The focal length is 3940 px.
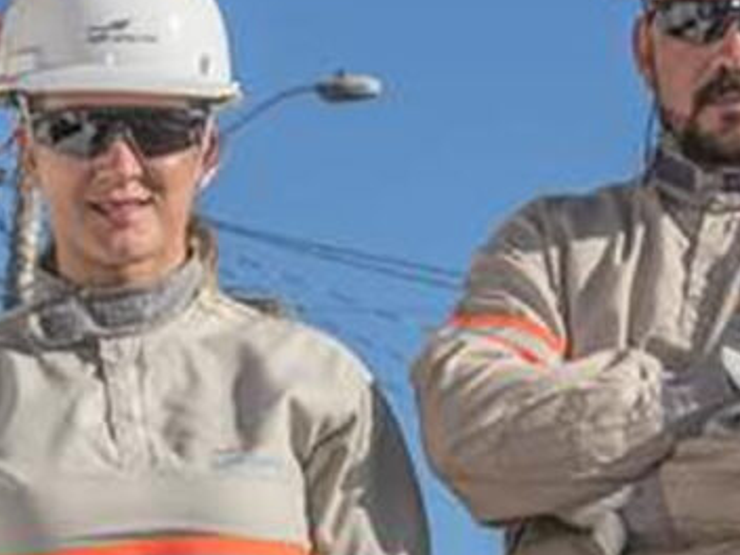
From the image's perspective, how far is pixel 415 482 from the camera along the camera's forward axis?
5.77 meters

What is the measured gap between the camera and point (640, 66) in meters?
5.78

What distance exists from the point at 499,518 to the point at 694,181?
1.93 ft

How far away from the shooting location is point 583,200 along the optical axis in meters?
5.82

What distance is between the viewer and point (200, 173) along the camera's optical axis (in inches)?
231

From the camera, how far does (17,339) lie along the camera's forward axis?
19.0 ft

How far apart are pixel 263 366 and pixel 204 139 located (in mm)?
380

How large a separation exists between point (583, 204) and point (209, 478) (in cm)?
71

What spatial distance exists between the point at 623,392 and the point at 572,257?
36 cm

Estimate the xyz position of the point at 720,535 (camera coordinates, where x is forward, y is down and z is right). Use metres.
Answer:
(5.40, 0.35, 0.48)

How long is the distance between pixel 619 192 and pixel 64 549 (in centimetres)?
98

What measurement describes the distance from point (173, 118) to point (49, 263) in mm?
294

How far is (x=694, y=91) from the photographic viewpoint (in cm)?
563

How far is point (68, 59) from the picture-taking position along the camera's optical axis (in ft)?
19.2

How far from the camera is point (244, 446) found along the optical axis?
5640mm

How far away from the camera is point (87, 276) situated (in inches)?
227

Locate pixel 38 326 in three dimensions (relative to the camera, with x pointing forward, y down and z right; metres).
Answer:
(5.78, 0.07, -0.48)

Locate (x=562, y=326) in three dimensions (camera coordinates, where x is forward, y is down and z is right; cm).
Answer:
(567, 7, 28)
